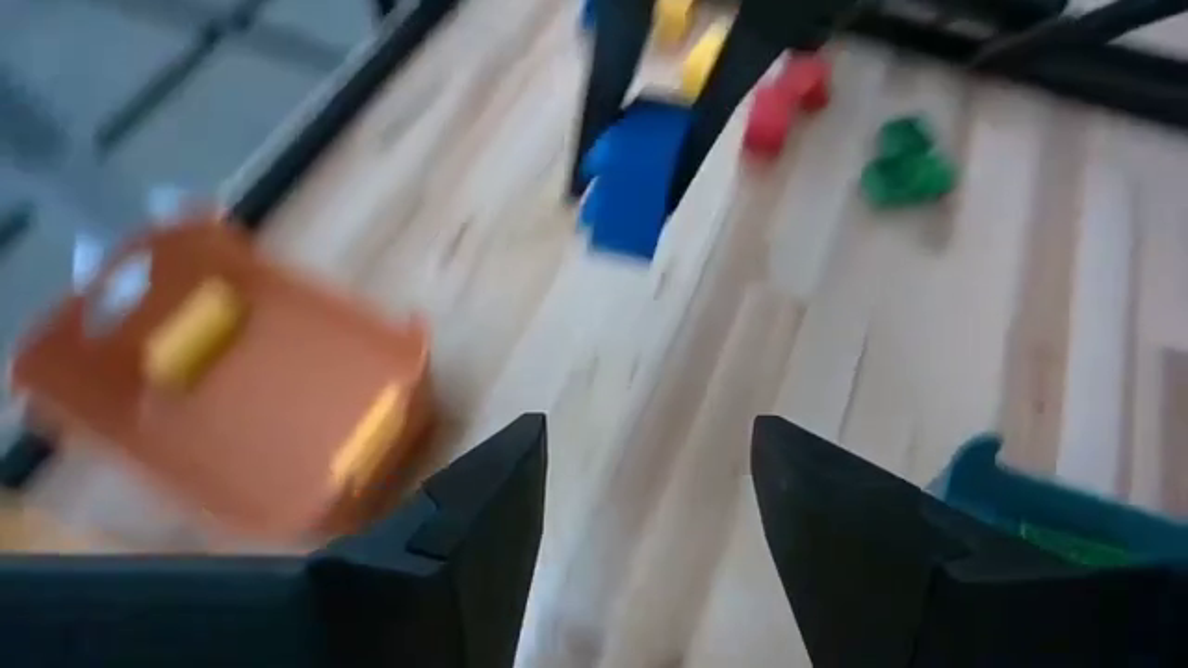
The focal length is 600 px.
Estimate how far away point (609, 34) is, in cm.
17.5
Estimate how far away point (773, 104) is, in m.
0.48
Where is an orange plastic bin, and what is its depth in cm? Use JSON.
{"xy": [236, 442], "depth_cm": 37.8}
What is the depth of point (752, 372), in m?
0.41
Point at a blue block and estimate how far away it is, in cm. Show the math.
Position in the image: (628, 164)
Edge pixels: (584, 163), (669, 185)
Size in pixels = √((669 - 584)² + (185 - 163)²) = 88 px
True size ≈ 2.5 cm
Distance = focal length × true size / size in pixels = 600 × 2.5 / 88 = 17.0 cm
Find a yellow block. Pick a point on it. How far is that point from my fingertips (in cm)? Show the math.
Where the fingertips would meet: pixel (655, 445), depth ≈ 11.0 cm
Yellow block: pixel (192, 336), depth ≈ 38.3 cm
Forward = object depth - fingertip depth = 38.3 - 11.0 = 27.3 cm
Right of the fingertips ≈ -27.2 cm
Down from the fingertips ≈ -2.1 cm
Straight-line distance = √(forward² + right² + down²) = √(27.3² + (-27.2)² + (-2.1)²) = 38.6 cm
